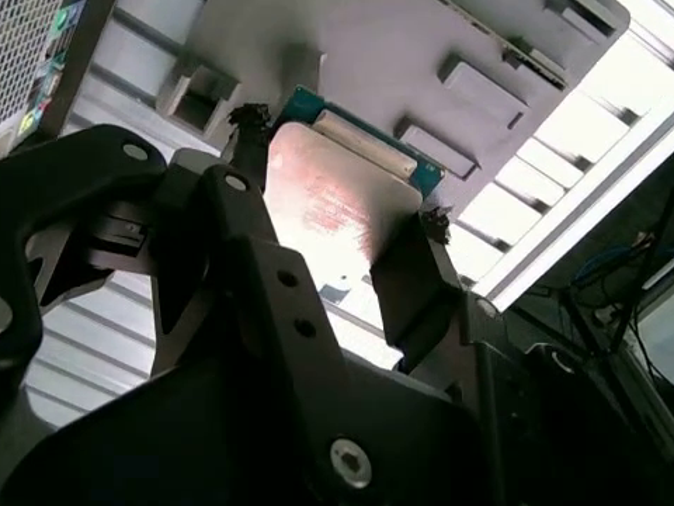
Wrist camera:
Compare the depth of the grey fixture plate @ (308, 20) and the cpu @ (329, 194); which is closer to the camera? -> Looking at the grey fixture plate @ (308, 20) and the cpu @ (329, 194), what sits nearer the lens is the cpu.
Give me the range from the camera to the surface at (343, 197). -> The estimated depth of the surface at (343, 197) from the camera is 0.144 m.
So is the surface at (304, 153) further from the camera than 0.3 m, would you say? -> No.
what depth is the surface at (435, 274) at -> Looking through the camera, the surface at (435, 274) is about 0.133 m away.
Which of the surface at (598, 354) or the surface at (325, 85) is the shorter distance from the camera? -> Of the surface at (598, 354) and the surface at (325, 85), the camera is closer to the surface at (325, 85).
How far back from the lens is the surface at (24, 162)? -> In camera coordinates, the surface at (24, 162) has a depth of 0.085 m.
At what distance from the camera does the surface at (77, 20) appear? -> The distance from the camera to the surface at (77, 20) comes out to 0.310 m.
